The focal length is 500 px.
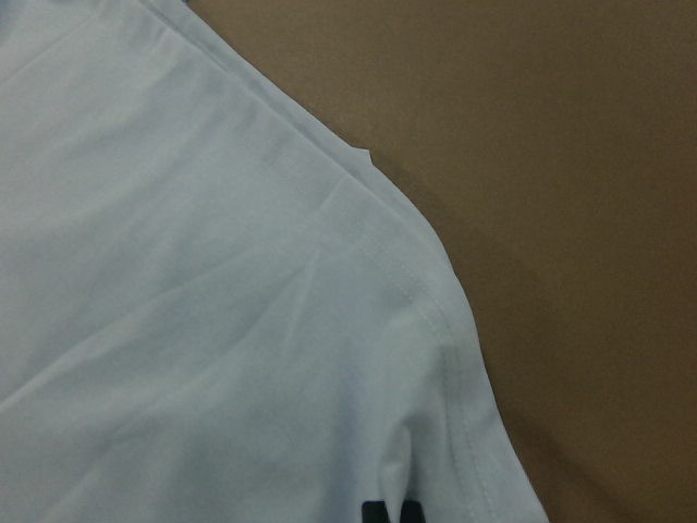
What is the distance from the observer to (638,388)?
0.573 ft

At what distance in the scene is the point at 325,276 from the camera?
0.693 ft

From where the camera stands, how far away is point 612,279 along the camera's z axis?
0.625ft

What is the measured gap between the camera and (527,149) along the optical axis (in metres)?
0.218

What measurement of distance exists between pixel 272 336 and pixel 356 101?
0.120 meters

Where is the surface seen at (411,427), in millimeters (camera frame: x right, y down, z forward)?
(21, 57, 170)

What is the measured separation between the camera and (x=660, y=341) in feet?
0.587

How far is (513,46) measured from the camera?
0.788 ft

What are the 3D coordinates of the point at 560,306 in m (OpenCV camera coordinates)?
(0.079, 0.018, 0.190)

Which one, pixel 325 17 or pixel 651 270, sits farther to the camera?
pixel 325 17

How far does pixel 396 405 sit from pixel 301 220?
92 mm

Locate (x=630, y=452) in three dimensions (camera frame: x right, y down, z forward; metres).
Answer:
(0.094, 0.064, 0.168)

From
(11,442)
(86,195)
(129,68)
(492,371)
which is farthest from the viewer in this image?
(129,68)

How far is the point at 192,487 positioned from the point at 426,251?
12.8 centimetres

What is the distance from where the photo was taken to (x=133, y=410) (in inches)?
8.02

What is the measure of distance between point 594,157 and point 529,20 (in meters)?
0.082

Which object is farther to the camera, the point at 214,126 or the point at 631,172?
the point at 214,126

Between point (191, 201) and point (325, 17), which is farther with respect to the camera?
point (325, 17)

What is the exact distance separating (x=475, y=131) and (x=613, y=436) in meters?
0.134

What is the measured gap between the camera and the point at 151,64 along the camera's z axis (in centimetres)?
27.9

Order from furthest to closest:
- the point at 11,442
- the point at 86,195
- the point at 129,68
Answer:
1. the point at 129,68
2. the point at 86,195
3. the point at 11,442

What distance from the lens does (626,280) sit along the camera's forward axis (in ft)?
0.621

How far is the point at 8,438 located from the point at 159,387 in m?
0.070
